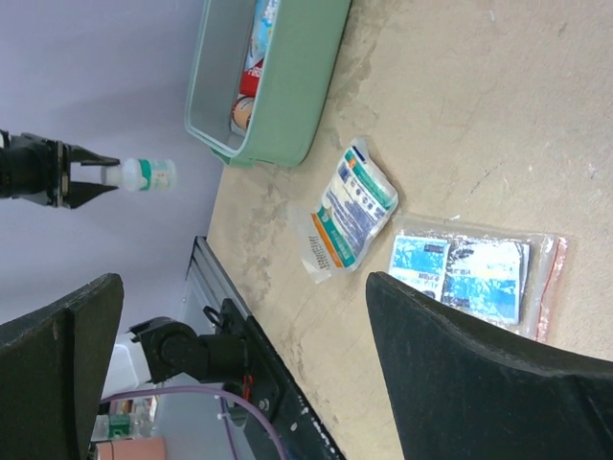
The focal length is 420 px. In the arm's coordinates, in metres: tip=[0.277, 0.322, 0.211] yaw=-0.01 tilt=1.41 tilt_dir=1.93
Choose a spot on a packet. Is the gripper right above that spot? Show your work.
Packet: pixel (337, 230)
Spot straight below the gripper: (565, 304)
Error right in the picture ≈ -0.184 m
Error up in the picture ≈ 0.091 m
Picture right, in the arm's axes = (cos(yaw), sin(yaw)) = (cos(-0.01), sin(-0.01)) = (1.000, -0.010)
Picture up, in the arm's axes = (-sin(yaw), cos(yaw)) = (0.010, 1.000)
Move = error right * picture right + error up * picture up = -0.184 * (1.000, -0.010) + 0.091 * (0.010, 1.000) = (-0.183, 0.093) m
New position = tip + move = (0.277, 0.322) + (-0.183, 0.093) = (0.094, 0.415) m
Length of the move = sqrt((-0.183)^2 + 0.093^2) = 0.205 m
Lined up (within 0.02 m)? 0.205 >= 0.02, so no
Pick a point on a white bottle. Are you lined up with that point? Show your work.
White bottle: pixel (140, 174)
Spot straight below the gripper: (565, 304)
Error right in the picture ≈ -0.387 m
Error up in the picture ≈ 0.203 m
Picture right, in the arm's axes = (cos(yaw), sin(yaw)) = (cos(-0.01), sin(-0.01)) = (1.000, -0.010)
Picture up, in the arm's axes = (-sin(yaw), cos(yaw)) = (0.010, 1.000)
Move = error right * picture right + error up * picture up = -0.387 * (1.000, -0.010) + 0.203 * (0.010, 1.000) = (-0.385, 0.207) m
New position = tip + move = (0.277, 0.322) + (-0.385, 0.207) = (-0.108, 0.529) m
Length of the move = sqrt((-0.385)^2 + 0.207^2) = 0.437 m
Lined up (within 0.02 m)? 0.437 >= 0.02, so no
